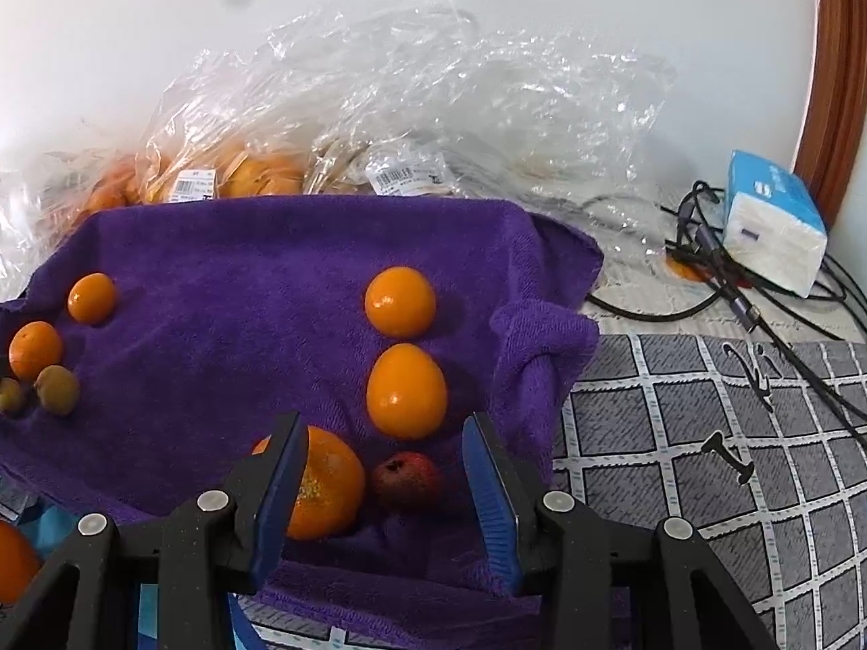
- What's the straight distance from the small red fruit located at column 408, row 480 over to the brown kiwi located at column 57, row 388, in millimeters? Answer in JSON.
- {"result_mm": 183}
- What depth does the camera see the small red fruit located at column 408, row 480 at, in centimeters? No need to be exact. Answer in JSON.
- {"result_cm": 13}
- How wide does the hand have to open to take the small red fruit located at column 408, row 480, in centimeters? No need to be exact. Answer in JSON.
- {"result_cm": 2}
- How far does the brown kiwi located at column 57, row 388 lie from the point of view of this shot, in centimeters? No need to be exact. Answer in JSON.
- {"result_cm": 16}
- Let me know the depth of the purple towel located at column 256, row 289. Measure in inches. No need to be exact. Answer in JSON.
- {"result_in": 9}
